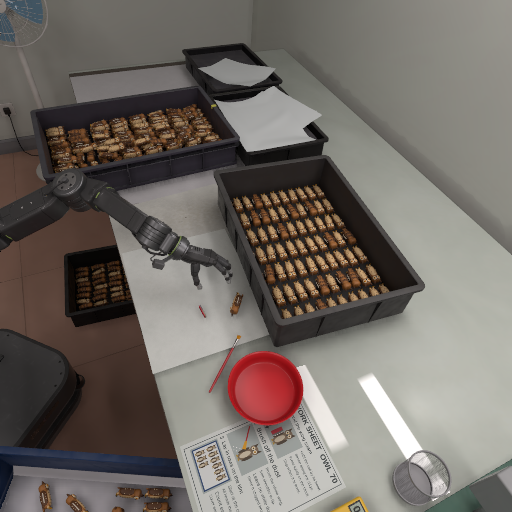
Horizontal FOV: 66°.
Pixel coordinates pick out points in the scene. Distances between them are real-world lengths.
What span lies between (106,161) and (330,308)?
99.7cm

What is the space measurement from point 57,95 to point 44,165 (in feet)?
5.327

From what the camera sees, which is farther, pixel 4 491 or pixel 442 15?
pixel 442 15

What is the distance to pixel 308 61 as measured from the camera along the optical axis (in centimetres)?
221.4

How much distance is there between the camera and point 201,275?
1.155 metres

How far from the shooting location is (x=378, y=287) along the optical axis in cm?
115.9

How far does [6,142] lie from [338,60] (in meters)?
2.200

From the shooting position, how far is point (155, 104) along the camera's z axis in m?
1.641

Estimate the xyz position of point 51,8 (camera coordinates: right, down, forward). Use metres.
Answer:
(-1.160, -1.404, 2.214)

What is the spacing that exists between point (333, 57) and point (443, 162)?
0.864 m

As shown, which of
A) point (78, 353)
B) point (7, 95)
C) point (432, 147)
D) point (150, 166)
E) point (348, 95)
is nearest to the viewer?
point (150, 166)

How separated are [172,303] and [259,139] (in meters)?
0.768

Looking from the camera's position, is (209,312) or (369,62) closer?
(209,312)

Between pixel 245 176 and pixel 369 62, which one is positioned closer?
pixel 245 176

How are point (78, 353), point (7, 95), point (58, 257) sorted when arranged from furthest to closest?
point (7, 95) → point (58, 257) → point (78, 353)

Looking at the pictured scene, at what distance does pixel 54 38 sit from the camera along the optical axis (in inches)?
91.40

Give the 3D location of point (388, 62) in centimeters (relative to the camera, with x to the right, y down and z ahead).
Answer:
(56.5, -82.6, 166.5)

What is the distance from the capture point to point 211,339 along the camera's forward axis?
3.343 feet

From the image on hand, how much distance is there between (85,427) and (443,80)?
1918 millimetres

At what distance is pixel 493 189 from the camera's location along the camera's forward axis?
4.504 feet

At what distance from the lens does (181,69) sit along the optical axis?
2.031 metres

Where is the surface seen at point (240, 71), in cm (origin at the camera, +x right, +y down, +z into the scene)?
(-7.6, -90.8, 192.1)

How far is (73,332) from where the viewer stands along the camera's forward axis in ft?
5.997
